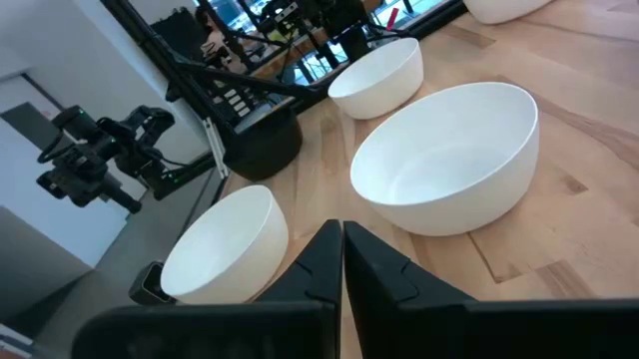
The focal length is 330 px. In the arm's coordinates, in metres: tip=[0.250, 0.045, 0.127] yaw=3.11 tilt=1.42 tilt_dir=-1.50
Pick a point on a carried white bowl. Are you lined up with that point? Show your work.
Carried white bowl: at (377, 83)
Where the gripper would land if lowered straight down: below the image
Gap right in the image ≈ 0.033 m
Gap up in the image ≈ 0.368 m
Image right, in the arm's axes = (cos(yaw), sin(yaw)) = (cos(3.11), sin(3.11)) = (-1.000, 0.032)
Image up, in the arm's axes = (-sin(yaw), cos(yaw)) = (-0.032, -1.000)
Move = gap right * image right + gap up * image up = 0.033 * (-1.000, 0.032) + 0.368 * (-0.032, -1.000) = (-0.045, -0.367) m
Target = tip + move = (0.250, 0.045) + (-0.045, -0.367) = (0.205, -0.322) m
Length of the move = sqrt((-0.045)^2 + (-0.367)^2) = 0.370 m
Lined up (within 0.02 m)? 0.370 >= 0.02, so no
